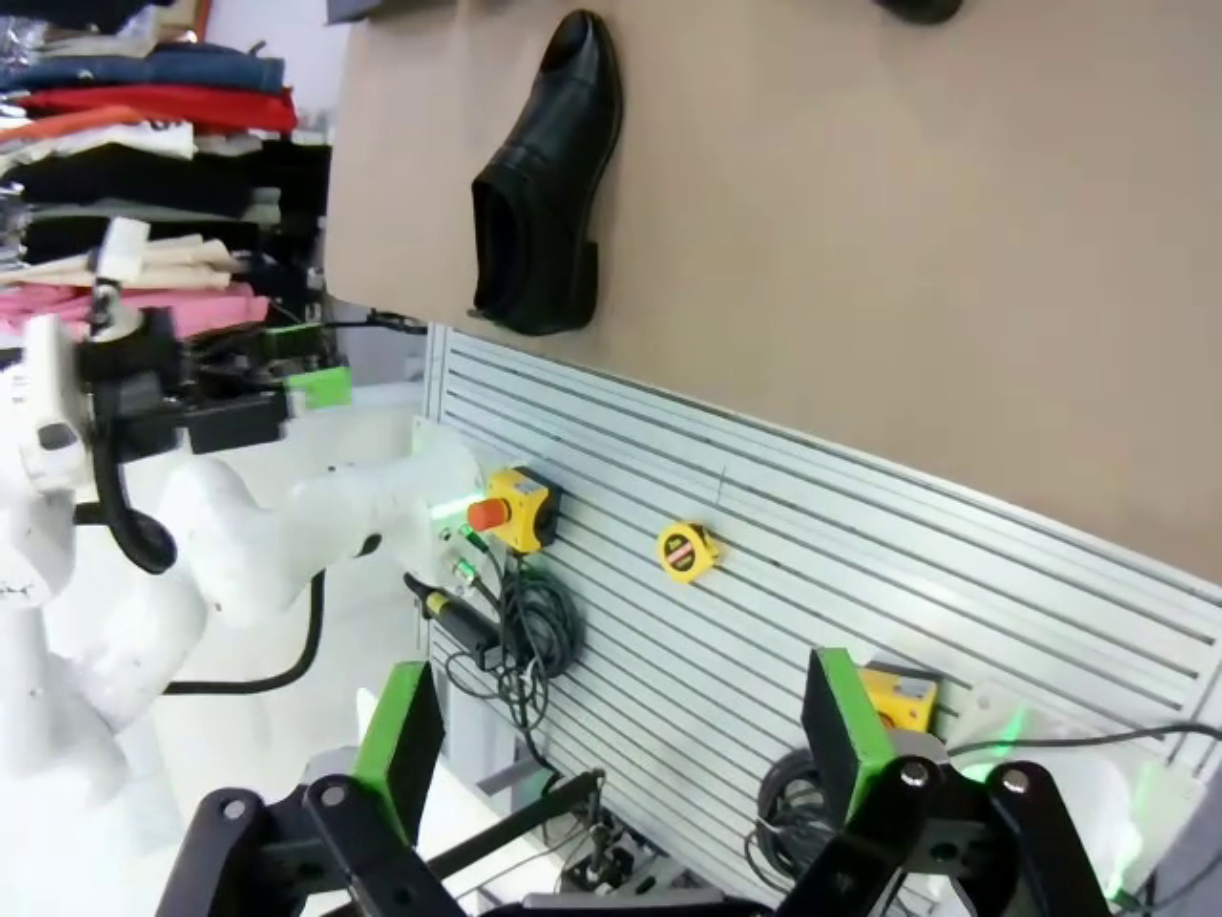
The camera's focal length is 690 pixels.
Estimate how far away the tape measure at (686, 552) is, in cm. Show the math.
Actual size: about 5.7 cm
Endpoints: (670, 525), (700, 574)
Apparent size = sqrt((700 - 670)^2 + (574 - 525)^2) = 57 px
Distance = focal length * actual size / apparent size = 690 * 5.7 / 57 = 69.0 cm
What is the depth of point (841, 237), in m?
0.405
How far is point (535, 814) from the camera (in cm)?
60.4
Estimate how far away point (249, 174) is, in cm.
147.9
